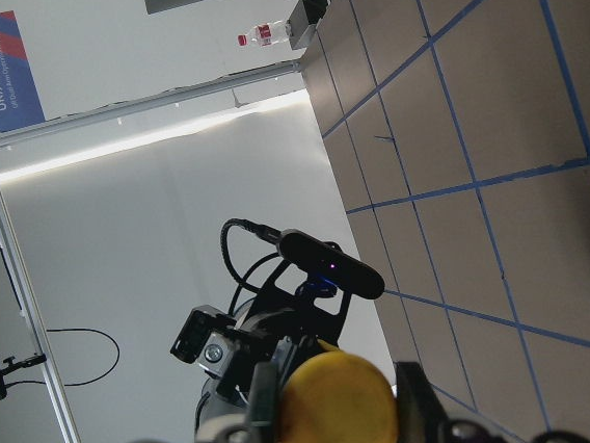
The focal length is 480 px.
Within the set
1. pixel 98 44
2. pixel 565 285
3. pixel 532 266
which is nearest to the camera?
pixel 565 285

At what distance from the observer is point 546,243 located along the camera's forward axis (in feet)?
2.14

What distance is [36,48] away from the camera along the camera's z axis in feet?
7.92

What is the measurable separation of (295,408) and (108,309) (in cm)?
235.4

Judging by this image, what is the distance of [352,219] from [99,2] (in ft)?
6.22

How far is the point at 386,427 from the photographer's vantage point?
14.3cm

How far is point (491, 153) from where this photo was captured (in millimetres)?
706

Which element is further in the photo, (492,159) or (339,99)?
(339,99)

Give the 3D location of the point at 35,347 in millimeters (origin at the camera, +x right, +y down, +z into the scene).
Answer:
(-688, 335, 1292)

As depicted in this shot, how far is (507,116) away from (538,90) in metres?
0.07

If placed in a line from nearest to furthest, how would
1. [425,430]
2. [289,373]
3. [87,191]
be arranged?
1. [425,430]
2. [289,373]
3. [87,191]

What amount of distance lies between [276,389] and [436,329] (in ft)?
3.34

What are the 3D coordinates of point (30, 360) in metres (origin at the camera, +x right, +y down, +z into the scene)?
(-0.697, 0.366, 1.283)

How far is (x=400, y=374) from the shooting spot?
0.15 meters

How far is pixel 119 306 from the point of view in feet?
7.56

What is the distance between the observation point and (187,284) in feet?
7.69

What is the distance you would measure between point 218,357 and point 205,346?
1.0cm

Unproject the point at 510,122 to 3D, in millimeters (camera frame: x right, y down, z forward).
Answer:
(292, -134, 649)

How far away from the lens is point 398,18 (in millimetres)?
841

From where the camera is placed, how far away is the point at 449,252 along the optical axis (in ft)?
3.03

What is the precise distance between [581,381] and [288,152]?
1893 millimetres

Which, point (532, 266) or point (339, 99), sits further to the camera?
point (339, 99)

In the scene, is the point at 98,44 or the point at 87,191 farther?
the point at 98,44
